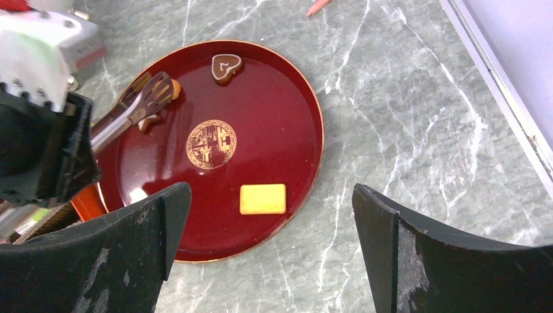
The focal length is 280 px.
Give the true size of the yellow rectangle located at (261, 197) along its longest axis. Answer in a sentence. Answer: A ruler laid along the yellow rectangle located at (261, 197) would read about 5.6 cm.
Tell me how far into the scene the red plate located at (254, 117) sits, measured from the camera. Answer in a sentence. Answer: The range from the camera to the red plate located at (254, 117) is 38.5 cm.
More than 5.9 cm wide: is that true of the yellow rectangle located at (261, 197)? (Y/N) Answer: N
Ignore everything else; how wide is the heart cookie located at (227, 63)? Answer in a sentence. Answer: To grasp the heart cookie located at (227, 63), the gripper must open about 4.2 cm.
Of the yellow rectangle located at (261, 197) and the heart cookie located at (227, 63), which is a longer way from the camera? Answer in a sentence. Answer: Of the two, the yellow rectangle located at (261, 197) and the heart cookie located at (227, 63), the farther is the heart cookie.
